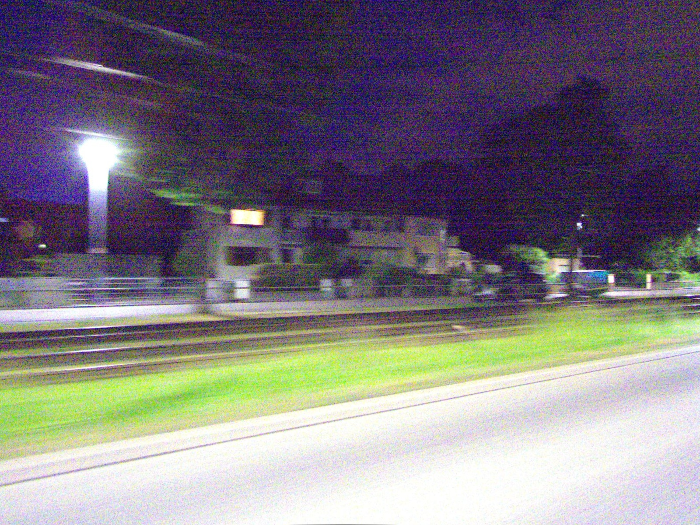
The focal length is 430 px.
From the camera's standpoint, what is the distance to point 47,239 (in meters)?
56.3

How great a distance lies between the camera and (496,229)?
58.1 m

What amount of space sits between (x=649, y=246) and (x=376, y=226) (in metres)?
36.6

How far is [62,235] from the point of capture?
5799cm

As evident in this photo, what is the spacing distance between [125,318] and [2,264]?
20.8 metres

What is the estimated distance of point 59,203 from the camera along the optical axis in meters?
60.6

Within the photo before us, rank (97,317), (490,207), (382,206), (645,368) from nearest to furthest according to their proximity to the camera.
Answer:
(645,368) → (97,317) → (382,206) → (490,207)

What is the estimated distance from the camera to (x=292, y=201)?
3109cm

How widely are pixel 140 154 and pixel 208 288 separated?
4.56 m

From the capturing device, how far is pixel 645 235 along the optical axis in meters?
49.6

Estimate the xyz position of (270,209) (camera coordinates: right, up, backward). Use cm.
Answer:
(-578, 370, -3107)

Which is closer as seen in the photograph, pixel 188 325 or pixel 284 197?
pixel 188 325

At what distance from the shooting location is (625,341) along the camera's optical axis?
7733mm

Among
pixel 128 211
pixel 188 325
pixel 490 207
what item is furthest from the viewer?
pixel 128 211

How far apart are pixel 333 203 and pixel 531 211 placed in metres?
14.7

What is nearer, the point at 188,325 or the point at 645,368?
the point at 645,368

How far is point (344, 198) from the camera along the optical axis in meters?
33.6

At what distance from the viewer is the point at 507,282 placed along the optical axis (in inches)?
848

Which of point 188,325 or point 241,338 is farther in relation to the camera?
point 188,325

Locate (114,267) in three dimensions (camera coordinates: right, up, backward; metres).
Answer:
(-18.00, -0.35, -32.78)

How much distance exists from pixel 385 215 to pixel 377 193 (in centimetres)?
191

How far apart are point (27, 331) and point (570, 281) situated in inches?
979

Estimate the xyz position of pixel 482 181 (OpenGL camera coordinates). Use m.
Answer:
(16.49, 9.71, -54.01)
